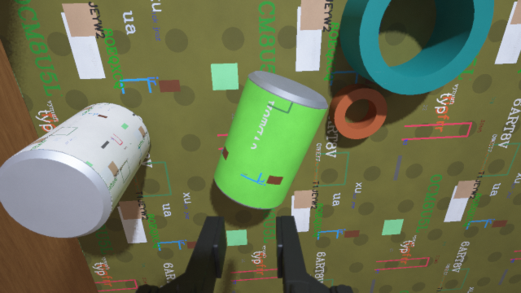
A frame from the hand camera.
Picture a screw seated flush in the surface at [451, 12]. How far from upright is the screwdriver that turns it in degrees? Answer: About 90 degrees
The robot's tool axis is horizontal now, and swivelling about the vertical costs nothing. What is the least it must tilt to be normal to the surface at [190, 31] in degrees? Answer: About 90 degrees
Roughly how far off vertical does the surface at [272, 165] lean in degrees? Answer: About 86 degrees
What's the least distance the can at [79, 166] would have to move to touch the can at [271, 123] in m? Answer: About 0.07 m
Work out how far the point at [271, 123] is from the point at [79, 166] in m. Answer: About 0.14 m
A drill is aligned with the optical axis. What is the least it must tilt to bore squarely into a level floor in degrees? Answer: About 26 degrees
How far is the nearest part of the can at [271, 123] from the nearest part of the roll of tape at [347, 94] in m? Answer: About 0.02 m
